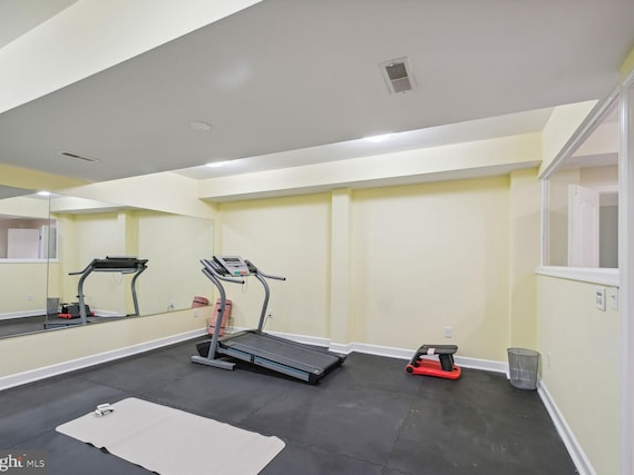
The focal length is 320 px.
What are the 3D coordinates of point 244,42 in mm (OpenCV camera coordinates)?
(-324, -879, 1437)

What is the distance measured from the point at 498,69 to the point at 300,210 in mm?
3708

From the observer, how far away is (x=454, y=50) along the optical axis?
1467 millimetres

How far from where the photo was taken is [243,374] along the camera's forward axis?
3.71 metres

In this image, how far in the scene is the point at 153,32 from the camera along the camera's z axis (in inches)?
58.8

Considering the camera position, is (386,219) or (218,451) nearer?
(218,451)

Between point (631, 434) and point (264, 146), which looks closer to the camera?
point (631, 434)

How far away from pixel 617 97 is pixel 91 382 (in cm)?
502

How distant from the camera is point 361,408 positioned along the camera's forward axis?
2.85m

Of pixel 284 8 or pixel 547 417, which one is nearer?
pixel 284 8

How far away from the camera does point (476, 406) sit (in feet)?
9.26

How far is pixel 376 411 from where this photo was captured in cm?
280

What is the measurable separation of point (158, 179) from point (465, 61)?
184 inches

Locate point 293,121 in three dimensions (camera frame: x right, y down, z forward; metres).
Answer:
(-0.17, -0.86, 2.35)

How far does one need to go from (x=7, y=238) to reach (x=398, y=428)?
445 centimetres

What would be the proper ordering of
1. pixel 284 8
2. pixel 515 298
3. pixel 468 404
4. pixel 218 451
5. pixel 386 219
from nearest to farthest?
pixel 284 8 < pixel 218 451 < pixel 468 404 < pixel 515 298 < pixel 386 219

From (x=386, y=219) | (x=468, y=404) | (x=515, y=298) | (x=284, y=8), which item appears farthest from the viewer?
(x=386, y=219)

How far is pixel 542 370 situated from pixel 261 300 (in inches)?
156

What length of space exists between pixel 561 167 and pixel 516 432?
2.34 m

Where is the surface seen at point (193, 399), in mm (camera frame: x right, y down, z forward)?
(-1173, 1549, 3057)

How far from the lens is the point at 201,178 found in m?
5.44

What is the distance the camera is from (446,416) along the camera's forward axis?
2.67m

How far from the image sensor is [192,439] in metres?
2.37
